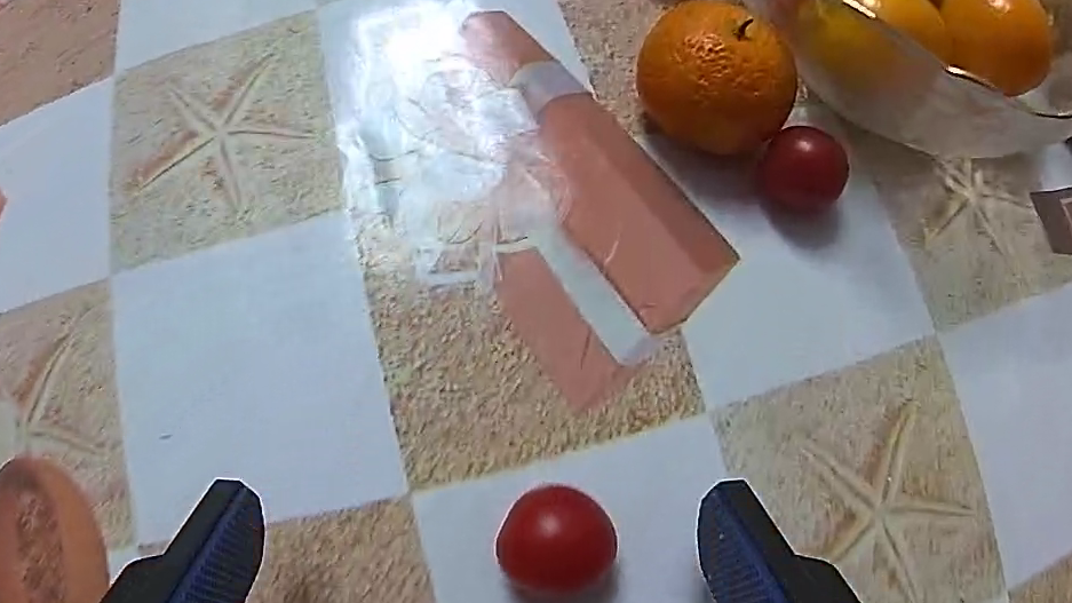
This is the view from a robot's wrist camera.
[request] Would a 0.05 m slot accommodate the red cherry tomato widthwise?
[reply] Yes
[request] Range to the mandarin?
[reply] Roughly 0.138 m from the viewpoint.
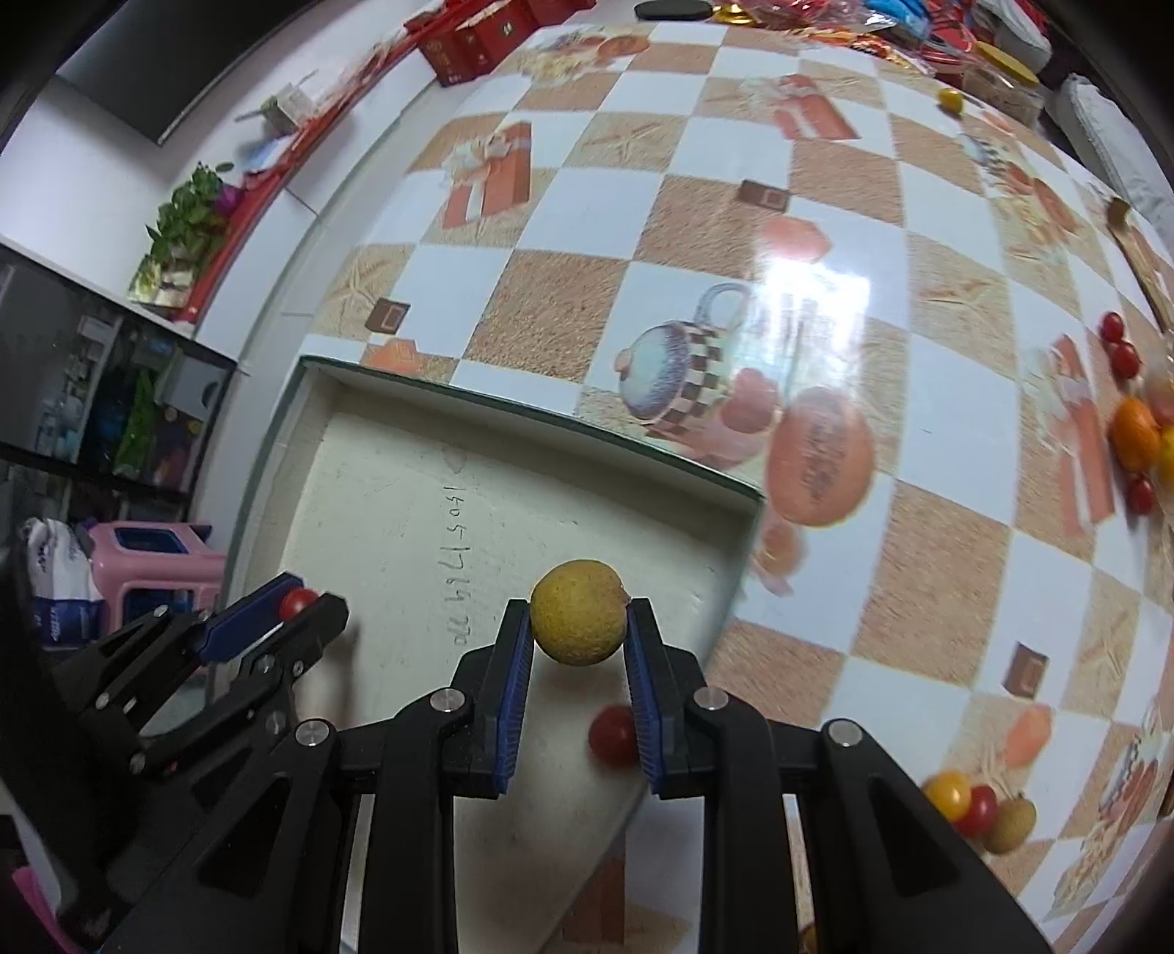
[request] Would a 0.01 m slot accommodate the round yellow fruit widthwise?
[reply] No
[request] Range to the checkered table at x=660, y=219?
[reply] Roughly 0.183 m from the viewpoint.
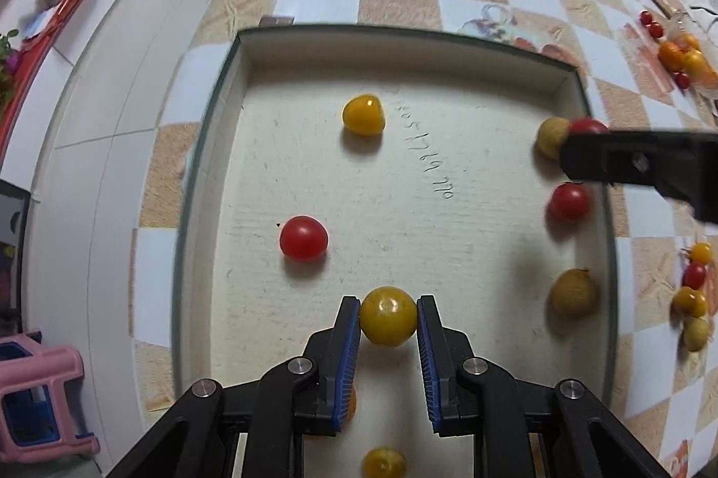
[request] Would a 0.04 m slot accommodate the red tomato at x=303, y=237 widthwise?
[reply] Yes
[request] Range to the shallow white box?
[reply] Roughly 0.148 m from the viewpoint.
